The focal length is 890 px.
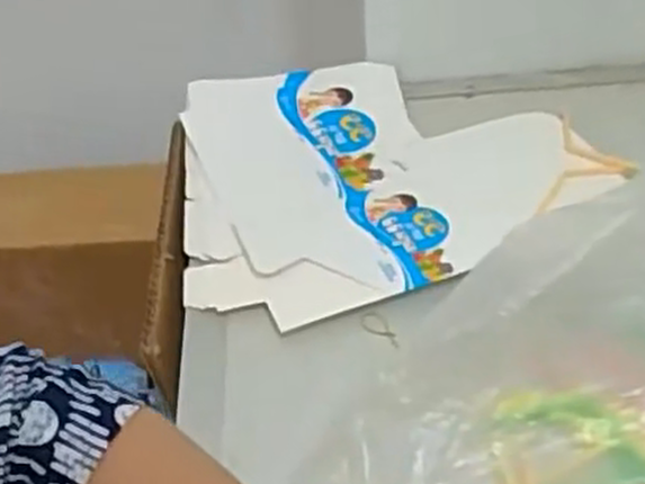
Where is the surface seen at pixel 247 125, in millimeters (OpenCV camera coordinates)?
(-58, -89, 682)

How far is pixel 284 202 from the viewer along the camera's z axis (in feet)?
1.992

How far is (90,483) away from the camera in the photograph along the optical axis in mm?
290

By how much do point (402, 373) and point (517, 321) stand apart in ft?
0.182

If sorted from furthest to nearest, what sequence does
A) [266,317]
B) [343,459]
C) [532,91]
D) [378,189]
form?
[532,91], [378,189], [266,317], [343,459]

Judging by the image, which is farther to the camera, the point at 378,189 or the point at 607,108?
the point at 607,108

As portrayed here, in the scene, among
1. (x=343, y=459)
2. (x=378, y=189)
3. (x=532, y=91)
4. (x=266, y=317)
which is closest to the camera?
(x=343, y=459)

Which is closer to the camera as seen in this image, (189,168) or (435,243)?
(435,243)

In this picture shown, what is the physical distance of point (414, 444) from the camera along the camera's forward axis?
0.397 metres

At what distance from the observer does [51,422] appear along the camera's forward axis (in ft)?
0.992

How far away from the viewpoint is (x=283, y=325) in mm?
519

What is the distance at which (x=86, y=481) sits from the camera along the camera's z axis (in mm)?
292

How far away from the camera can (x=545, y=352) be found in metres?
0.403

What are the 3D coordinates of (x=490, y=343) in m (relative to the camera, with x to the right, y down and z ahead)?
(0.074, 0.045, 0.392)

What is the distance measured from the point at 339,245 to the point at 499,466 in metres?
0.197

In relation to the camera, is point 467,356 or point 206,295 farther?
point 206,295

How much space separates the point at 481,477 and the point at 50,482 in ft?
0.672

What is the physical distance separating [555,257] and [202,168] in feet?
1.048

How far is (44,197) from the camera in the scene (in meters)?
0.835

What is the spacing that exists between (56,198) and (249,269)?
13.71 inches

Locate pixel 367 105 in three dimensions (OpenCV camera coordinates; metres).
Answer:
(0.034, -0.105, 0.683)

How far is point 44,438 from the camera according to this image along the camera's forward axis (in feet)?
0.986

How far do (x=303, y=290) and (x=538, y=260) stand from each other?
174 millimetres
